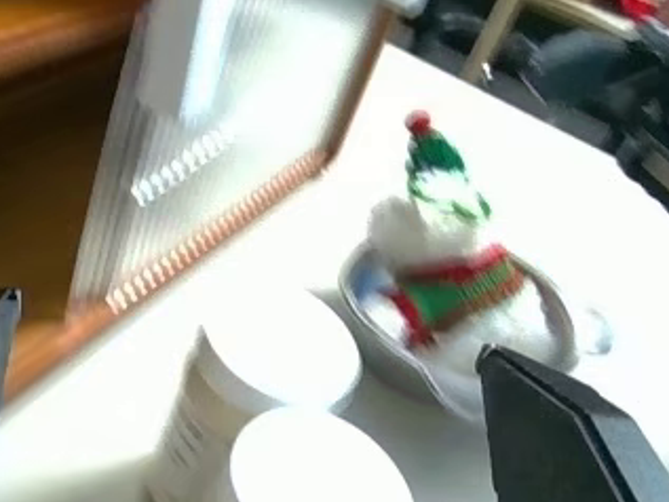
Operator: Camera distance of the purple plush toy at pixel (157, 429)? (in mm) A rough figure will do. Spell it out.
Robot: can't see any purple plush toy
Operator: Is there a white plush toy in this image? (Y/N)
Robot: Y
